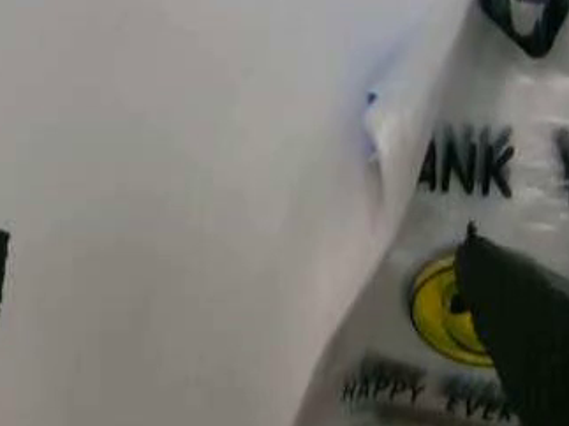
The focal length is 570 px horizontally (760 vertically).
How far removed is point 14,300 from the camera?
0.399 metres

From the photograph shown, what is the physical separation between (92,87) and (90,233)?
0.080 meters

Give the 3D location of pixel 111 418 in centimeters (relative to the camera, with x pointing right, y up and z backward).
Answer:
(-13.5, -12.2, -43.2)

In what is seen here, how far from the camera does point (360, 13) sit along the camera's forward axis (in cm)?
43.4

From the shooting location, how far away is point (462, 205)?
46.7 cm

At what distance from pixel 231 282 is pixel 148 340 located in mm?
72

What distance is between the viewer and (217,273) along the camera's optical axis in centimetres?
43.6

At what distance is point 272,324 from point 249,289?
29mm

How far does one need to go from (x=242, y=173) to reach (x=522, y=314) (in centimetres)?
32.8

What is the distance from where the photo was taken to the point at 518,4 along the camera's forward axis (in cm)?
44.3

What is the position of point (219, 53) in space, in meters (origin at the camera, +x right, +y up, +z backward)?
(-0.047, 0.085, -0.412)

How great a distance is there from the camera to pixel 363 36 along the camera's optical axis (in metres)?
0.437

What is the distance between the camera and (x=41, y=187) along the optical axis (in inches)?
15.47

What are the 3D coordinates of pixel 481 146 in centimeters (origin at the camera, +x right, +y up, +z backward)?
(14.5, 3.6, -46.7)

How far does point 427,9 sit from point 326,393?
0.225m

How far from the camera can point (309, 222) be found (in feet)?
1.471

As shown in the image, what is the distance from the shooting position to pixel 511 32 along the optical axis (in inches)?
17.58

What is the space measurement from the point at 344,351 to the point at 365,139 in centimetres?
12.1
